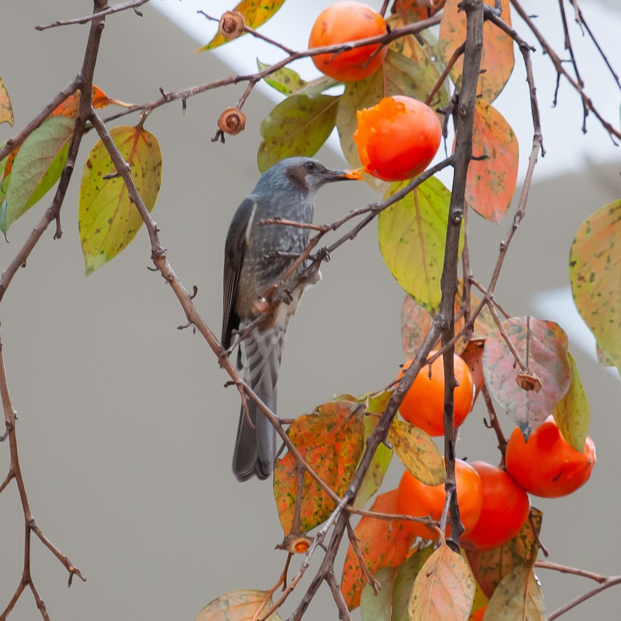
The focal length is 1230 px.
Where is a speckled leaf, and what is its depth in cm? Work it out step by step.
Location: (112, 195)
Endpoints: (87, 274), (141, 127)
Span in the image = √((141 - 87)² + (274 - 127)²) = 157 px
Real span ≈ 12.0 cm
Depth = focal length · real span / span in the image = 1230 · 12.0 / 157 = 94.0 cm
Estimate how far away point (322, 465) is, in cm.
88.0
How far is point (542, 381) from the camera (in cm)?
83.3
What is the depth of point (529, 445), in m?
0.921
